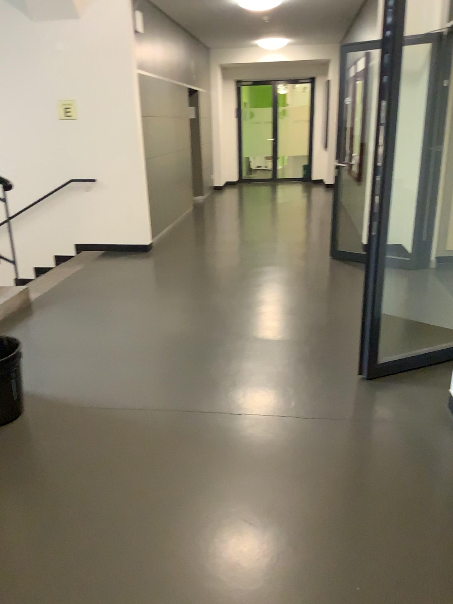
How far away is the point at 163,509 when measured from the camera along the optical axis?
81.2 inches

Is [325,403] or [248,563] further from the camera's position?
[325,403]

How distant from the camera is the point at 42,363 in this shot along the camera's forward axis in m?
3.38

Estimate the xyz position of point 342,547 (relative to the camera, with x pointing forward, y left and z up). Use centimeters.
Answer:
(186, -43, -93)

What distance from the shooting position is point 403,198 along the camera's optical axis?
137 inches

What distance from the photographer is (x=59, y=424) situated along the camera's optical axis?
267cm

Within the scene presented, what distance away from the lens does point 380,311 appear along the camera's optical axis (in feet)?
12.3

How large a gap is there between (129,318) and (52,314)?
70 cm

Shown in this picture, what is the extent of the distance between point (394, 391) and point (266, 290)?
6.49 ft

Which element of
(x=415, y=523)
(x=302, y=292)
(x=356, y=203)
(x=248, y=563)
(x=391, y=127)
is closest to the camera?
(x=248, y=563)

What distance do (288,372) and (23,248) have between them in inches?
118

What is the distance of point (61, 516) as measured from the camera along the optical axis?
6.68ft

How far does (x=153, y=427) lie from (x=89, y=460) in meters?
0.38

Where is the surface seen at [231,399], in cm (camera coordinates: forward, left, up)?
(288, -3, -59)

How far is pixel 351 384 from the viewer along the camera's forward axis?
3.01 metres

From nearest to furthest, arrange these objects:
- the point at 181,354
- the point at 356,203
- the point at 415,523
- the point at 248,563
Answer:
the point at 248,563 < the point at 415,523 < the point at 181,354 < the point at 356,203

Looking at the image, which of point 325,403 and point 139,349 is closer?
point 325,403

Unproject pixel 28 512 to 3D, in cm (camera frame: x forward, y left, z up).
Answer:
(206, 81, -89)

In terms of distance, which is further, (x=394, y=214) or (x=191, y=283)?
(x=191, y=283)

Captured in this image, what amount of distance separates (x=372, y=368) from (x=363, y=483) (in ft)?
3.20

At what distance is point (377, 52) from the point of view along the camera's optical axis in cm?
250

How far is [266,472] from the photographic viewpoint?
89.5 inches

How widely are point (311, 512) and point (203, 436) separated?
0.71 metres
